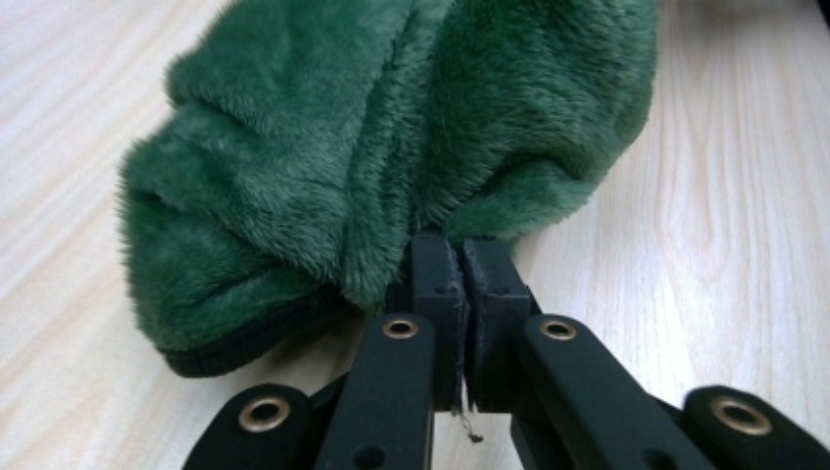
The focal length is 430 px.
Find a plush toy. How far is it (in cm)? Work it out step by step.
Position in the image: (382, 118)
Opposite edges: (124, 188), (594, 188)
Size in pixels = 594 - 124 = 470 px
True size ≈ 10.4 cm
Depth = focal length · true size / size in pixels = 430 · 10.4 / 470 = 9.5 cm
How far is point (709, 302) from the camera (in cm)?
13.5
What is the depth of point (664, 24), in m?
0.228
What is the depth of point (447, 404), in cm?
8.1
